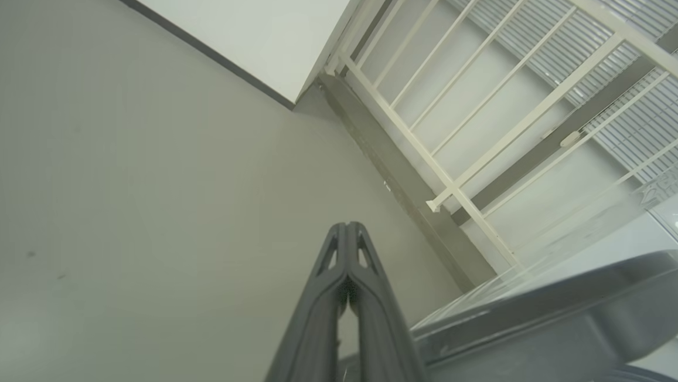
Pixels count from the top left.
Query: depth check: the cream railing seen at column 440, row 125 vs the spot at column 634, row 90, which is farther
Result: The more distant is the cream railing seen at column 440, row 125.
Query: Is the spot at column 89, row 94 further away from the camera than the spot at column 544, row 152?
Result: no
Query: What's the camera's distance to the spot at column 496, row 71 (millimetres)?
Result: It's roughly 1050mm from the lens.
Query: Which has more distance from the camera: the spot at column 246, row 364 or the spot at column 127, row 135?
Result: the spot at column 127, row 135
